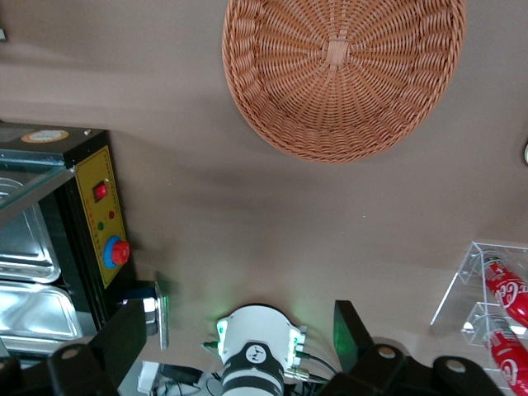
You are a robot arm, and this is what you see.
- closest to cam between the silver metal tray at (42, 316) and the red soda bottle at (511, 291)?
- the red soda bottle
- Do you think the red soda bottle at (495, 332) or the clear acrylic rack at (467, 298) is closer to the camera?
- the red soda bottle
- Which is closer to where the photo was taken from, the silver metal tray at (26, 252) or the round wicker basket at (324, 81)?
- the round wicker basket
